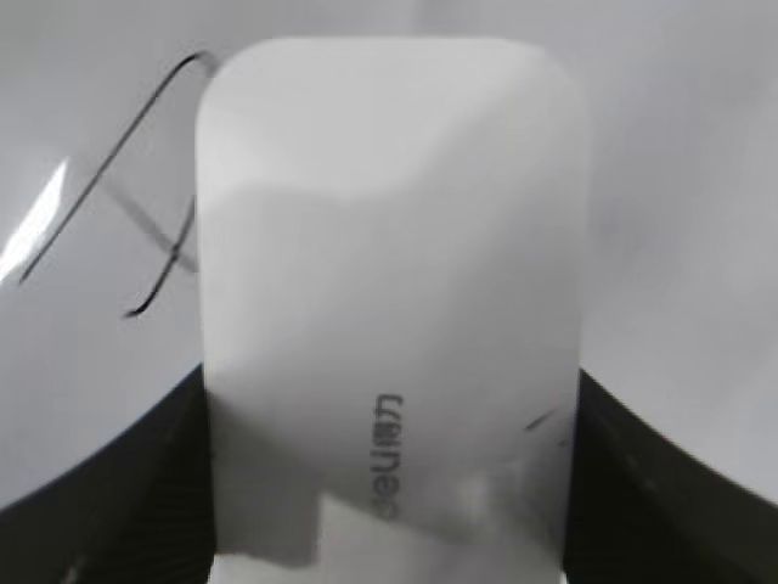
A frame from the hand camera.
<question>Does the width of the eraser at x=389, y=243 exceed 3.6 centimeters?</question>
<answer>yes</answer>
<question>What's the distance from my viewpoint to the eraser at x=389, y=243? I need it in centimeters. Round it. Number only.</question>
<answer>9</answer>
